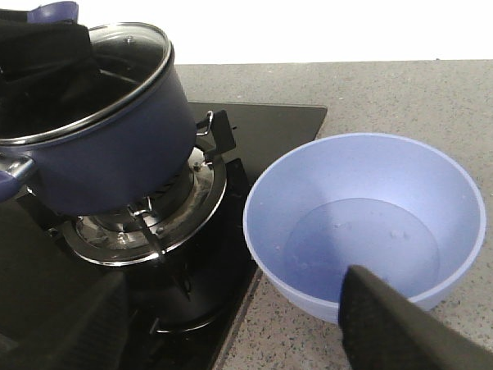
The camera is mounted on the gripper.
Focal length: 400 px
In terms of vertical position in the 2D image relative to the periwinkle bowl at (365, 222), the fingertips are further down.
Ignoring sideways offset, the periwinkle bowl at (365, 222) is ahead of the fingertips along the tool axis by 19.0 centimeters.
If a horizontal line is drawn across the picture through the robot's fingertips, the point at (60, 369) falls below it.
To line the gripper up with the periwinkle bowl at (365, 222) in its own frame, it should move 10.4 centimeters right and 6.7 centimeters down.
